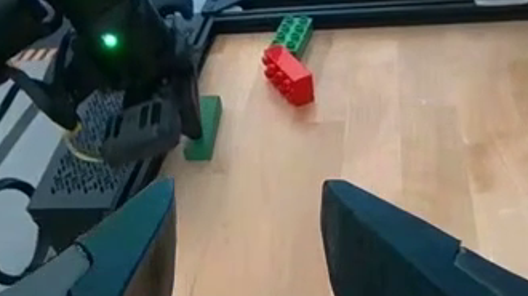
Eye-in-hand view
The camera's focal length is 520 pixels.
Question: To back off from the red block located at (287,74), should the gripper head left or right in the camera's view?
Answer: Left

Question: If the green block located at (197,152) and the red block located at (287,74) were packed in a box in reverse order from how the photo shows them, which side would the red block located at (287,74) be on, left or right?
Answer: Left

